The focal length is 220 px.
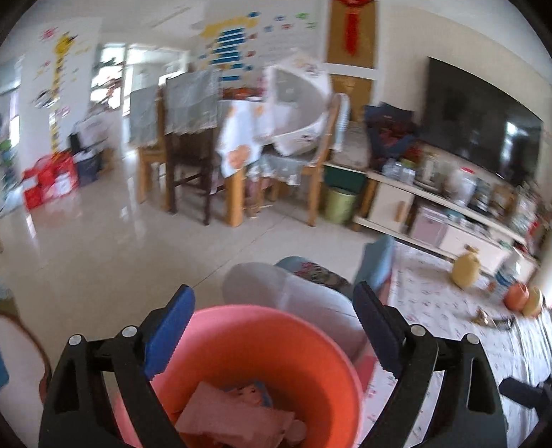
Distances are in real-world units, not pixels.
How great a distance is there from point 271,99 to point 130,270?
44.70 inches

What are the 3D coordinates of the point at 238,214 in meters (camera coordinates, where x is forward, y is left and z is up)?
(1.363, 0.239, 0.061)

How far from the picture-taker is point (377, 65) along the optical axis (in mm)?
1187

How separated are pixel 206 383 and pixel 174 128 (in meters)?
1.23

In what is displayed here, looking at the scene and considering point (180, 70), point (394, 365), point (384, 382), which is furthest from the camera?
point (180, 70)

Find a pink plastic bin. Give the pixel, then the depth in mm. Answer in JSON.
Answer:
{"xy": [263, 358], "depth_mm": 234}

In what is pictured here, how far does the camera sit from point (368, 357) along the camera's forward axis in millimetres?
222

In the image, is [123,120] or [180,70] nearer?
[123,120]

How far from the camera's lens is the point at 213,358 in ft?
0.73

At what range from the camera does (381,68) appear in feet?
3.88

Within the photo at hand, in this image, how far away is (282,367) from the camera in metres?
0.23

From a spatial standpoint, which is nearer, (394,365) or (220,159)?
(394,365)

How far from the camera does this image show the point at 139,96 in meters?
1.07

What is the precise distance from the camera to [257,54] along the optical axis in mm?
1607

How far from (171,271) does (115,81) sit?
3.72 metres

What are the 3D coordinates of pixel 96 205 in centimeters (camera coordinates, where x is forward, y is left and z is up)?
(146.5, 161.6, 17.7)

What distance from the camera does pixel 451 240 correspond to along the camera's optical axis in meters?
1.12

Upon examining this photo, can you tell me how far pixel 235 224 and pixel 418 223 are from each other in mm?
1195
